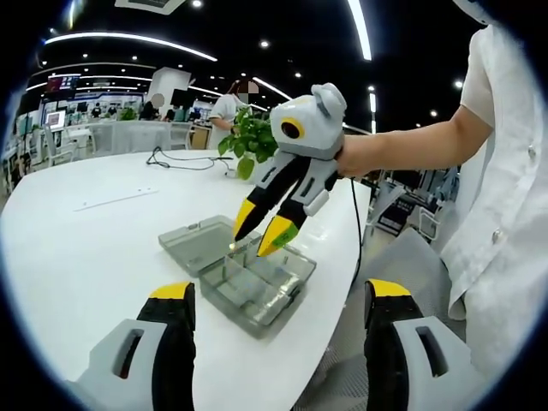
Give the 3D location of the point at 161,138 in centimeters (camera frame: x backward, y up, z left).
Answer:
(-98.3, 45.3, 79.3)

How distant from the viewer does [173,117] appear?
2.948 metres

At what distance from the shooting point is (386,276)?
0.881ft

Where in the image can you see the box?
(276, 295)

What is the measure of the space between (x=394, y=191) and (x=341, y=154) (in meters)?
1.450

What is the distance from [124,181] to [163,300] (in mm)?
615

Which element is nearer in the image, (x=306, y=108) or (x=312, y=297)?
(x=306, y=108)

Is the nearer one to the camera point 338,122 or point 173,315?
point 173,315

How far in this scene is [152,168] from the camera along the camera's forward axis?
633 millimetres

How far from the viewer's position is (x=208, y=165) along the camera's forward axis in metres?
0.863

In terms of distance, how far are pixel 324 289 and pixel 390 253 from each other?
15.2 centimetres

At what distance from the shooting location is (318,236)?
1.587 feet

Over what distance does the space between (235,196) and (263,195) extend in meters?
0.400

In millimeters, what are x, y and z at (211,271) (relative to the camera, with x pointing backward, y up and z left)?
(-237, -97, 96)

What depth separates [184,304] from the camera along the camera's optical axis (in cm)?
7.4

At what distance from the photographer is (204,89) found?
4644 mm

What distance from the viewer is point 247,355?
15.7 cm
